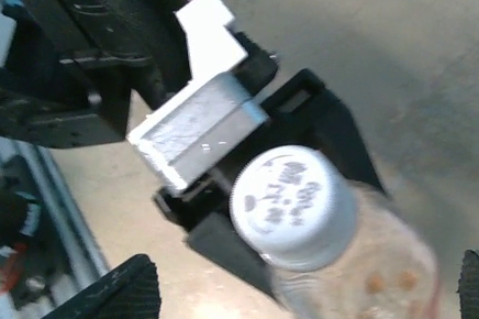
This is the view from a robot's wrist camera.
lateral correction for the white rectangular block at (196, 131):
Left
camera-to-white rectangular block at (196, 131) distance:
5.6 inches
